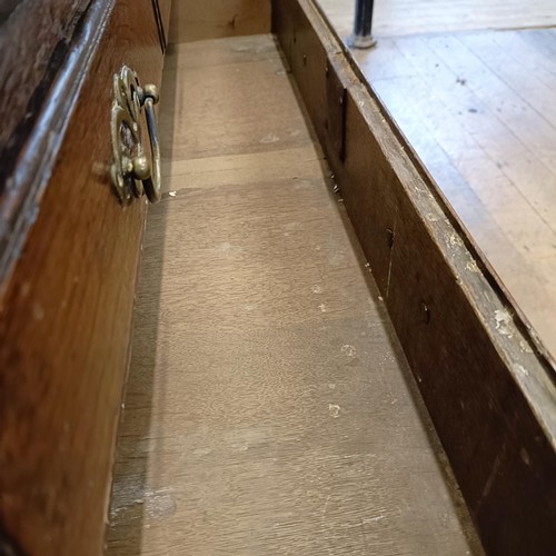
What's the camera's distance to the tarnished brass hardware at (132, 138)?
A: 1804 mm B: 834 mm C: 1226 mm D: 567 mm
D
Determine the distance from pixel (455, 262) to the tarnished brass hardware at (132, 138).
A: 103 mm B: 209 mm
B
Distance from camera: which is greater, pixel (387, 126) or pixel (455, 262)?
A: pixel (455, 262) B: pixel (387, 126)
B
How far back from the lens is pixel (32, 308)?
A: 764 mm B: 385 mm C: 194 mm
B
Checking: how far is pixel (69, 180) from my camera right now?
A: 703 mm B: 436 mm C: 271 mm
B
